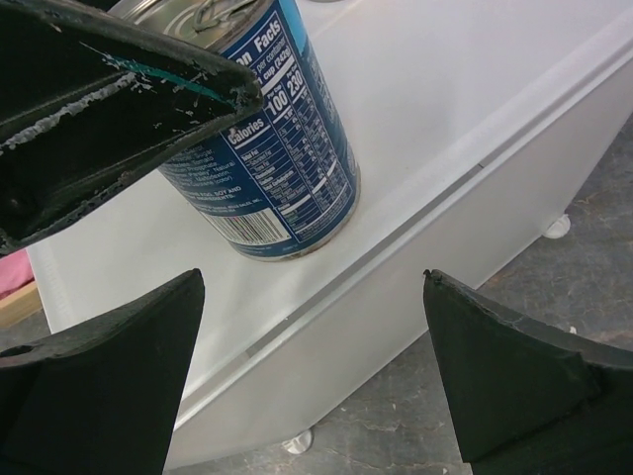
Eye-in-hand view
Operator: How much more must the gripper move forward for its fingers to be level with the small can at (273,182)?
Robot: 30 millimetres
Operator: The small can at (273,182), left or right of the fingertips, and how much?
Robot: left by 15 millimetres
